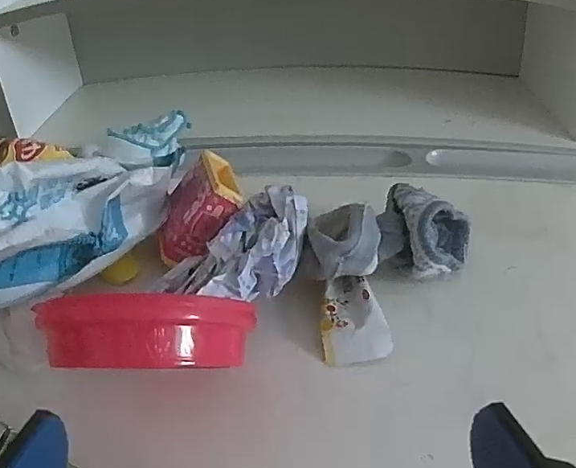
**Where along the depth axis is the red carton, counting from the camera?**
~0.236 m.

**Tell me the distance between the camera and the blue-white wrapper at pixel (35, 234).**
~0.182 m.

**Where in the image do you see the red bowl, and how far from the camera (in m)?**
(145, 340), 0.141 m

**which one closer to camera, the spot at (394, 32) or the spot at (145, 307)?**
The spot at (145, 307).

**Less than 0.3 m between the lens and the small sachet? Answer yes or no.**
Yes.

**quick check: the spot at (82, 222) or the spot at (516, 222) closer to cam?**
The spot at (82, 222).

